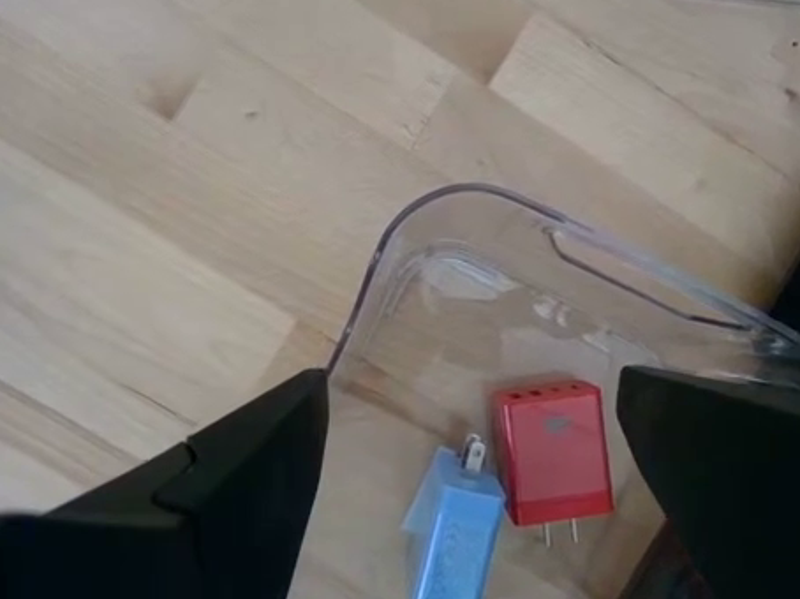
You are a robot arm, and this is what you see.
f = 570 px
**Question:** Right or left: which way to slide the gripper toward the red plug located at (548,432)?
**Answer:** right

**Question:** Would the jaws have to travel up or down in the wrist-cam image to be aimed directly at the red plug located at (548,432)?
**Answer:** down

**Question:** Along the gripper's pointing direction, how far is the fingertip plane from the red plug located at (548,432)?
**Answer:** 121mm

